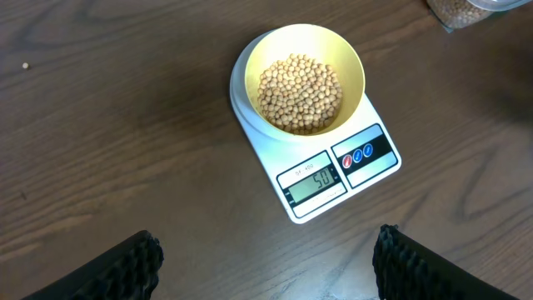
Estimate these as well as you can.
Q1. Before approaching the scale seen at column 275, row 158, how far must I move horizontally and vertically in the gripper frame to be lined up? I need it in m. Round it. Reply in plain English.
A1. Aligning the claw with the scale seen at column 275, row 158 in the gripper's frame takes 0.01 m right and 0.07 m down.

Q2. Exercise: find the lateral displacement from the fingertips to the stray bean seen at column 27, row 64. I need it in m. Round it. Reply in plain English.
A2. About 0.31 m left.

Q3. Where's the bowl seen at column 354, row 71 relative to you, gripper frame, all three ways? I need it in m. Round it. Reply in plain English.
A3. Move 0.09 m right, 0.02 m up and 0.22 m forward.

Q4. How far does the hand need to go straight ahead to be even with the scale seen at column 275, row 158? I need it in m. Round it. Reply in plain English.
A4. It's 0.20 m.

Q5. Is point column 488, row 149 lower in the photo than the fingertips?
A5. No.

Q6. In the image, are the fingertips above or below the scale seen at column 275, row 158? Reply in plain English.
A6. In the image, the fingertips are below the scale seen at column 275, row 158.

